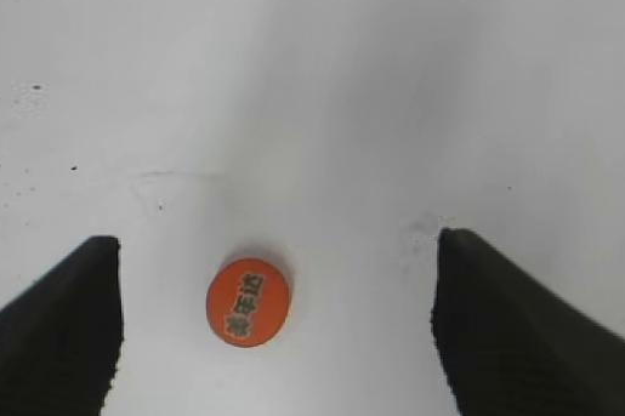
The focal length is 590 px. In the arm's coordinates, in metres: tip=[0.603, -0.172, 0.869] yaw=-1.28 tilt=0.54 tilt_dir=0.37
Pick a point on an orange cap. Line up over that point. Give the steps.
Orange cap: at (249, 295)
Going straight down, the gripper lands at: (288, 252)
Offset right in the picture ~ -0.013 m
Offset up in the picture ~ -0.014 m
Picture right, in the arm's axes = (cos(yaw), sin(yaw)) = (cos(-1.28), sin(-1.28)) = (0.287, -0.958)
Picture up, in the arm's axes = (-sin(yaw), cos(yaw)) = (0.958, 0.287)
Move = offset right * picture right + offset up * picture up = -0.013 * (0.287, -0.958) + (-0.014) * (0.958, 0.287) = (-0.017, 0.008) m
Target = tip + move = (0.603, -0.172) + (-0.017, 0.008) = (0.586, -0.164) m
Length of the move = sqrt((-0.017)**2 + 0.008**2) = 0.019 m
Lined up to begin with (within 0.02 m)? 0.019 < 0.02, so yes
